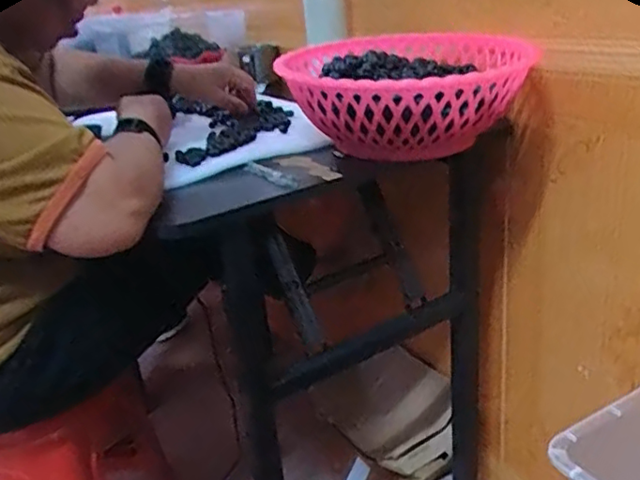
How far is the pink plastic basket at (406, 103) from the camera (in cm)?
79.4
